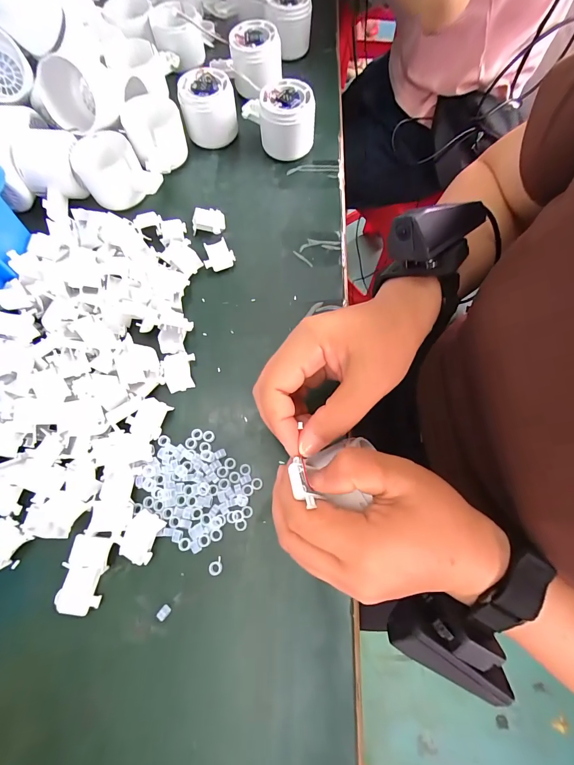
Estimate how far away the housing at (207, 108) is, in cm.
38.2
